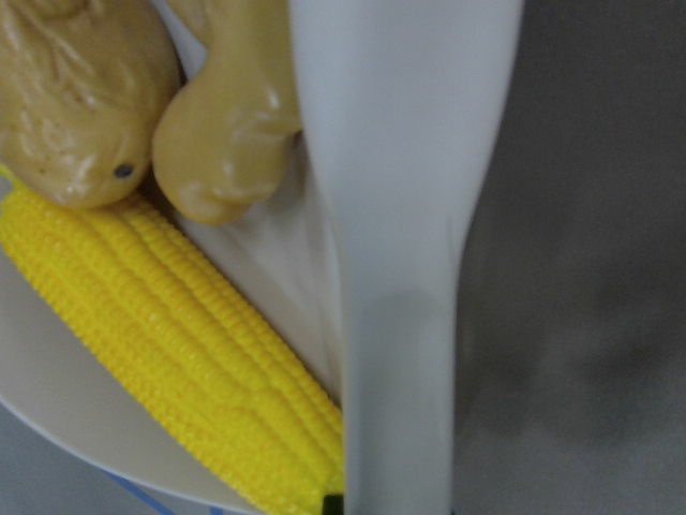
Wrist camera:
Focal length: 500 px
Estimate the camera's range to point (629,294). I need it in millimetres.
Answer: Seen from the camera, point (629,294) lies at a depth of 121 mm.
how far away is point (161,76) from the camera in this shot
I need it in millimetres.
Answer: Relative to the camera, point (161,76) sits at a depth of 142 mm.
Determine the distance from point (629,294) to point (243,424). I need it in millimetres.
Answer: The segment joining point (629,294) and point (243,424) has a length of 111 mm.
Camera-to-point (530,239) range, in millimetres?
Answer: Point (530,239) sits 129 mm from the camera.
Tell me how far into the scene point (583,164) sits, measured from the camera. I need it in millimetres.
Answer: The distance between the lens and point (583,164) is 116 mm.
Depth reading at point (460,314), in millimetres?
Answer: From the viewpoint of this photo, point (460,314) is 149 mm away.
